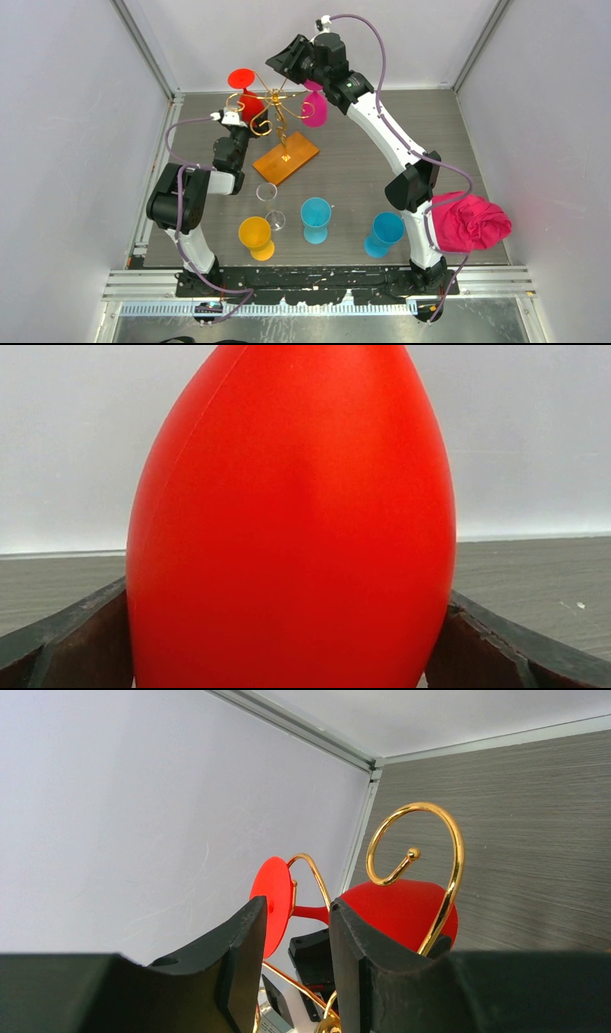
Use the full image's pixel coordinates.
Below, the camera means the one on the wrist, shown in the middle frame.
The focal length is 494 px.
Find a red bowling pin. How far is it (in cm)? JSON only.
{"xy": [295, 504], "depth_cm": 8.3}
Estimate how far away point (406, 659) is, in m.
0.104
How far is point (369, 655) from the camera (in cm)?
9.7
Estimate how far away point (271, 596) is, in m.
0.089
